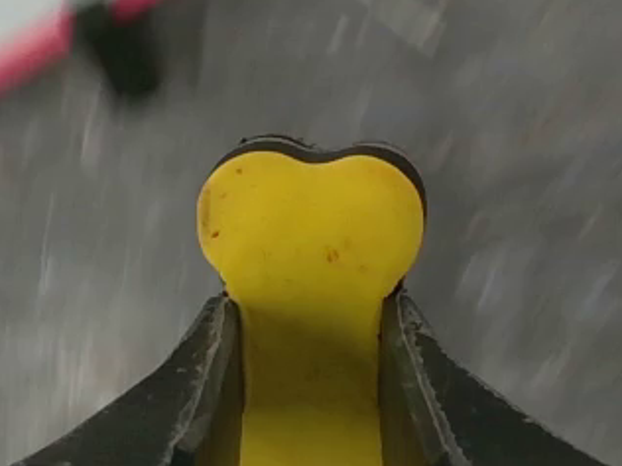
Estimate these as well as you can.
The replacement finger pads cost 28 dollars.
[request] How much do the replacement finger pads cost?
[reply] 28 dollars
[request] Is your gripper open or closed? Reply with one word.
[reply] Open
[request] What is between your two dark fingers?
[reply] A yellow object with a rounded, two-lobed top is between the two dark fingers.
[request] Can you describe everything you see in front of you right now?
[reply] I see a bright yellow object with a rounded, two-lobed top and a few small brownish marks, sitting between two dark gripper fingers. Behind it is a blurry grey surface with pale streaks. In the top left corner there is part of a pink or red item with a black piece next to it.
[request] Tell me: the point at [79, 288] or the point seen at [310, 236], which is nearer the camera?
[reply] point seen at [310, 236]
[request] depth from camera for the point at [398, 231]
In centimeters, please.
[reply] 13.6
